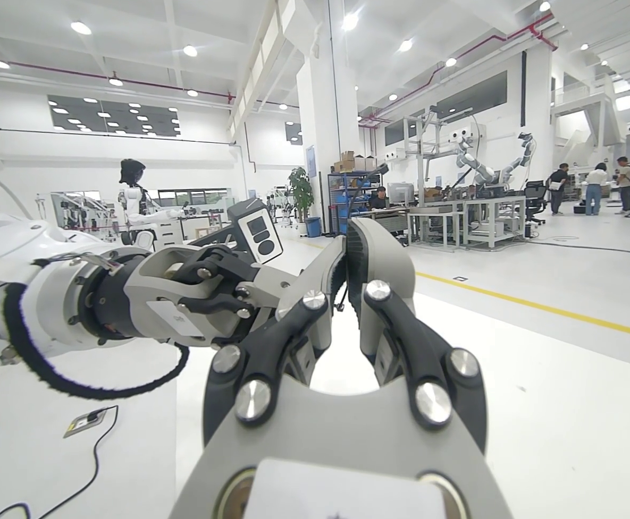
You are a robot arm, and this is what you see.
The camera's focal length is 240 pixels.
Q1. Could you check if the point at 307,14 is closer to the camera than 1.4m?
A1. No

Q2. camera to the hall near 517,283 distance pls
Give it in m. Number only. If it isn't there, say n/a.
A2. 2.1

